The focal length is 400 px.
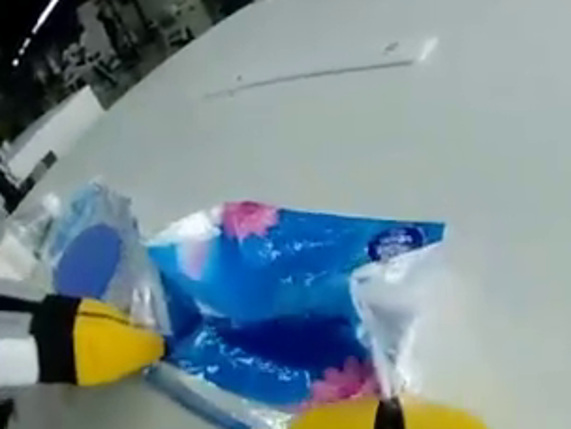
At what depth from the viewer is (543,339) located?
0.11 meters

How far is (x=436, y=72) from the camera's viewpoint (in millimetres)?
268

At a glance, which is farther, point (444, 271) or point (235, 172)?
point (235, 172)

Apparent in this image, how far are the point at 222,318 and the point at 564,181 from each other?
170 millimetres

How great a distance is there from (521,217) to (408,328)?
0.07m

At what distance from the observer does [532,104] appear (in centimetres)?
19.4

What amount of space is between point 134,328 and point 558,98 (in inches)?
10.38

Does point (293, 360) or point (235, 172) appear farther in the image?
point (235, 172)

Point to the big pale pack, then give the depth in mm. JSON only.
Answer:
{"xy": [89, 254], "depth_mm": 293}

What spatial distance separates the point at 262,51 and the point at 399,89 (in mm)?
307

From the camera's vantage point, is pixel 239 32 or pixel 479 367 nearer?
pixel 479 367

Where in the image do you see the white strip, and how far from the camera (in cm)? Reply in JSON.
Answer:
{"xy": [329, 66], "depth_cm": 36.2}

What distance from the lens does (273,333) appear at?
0.517 feet

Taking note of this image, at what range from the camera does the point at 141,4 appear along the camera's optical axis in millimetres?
4539

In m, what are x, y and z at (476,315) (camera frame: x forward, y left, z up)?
(0.127, -0.067, -0.037)

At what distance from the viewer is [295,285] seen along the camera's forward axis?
0.17 metres

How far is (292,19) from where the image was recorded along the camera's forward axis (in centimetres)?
61.9

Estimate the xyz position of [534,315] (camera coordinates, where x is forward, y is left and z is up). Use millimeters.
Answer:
(114, -85, -36)

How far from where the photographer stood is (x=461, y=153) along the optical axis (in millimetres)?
192
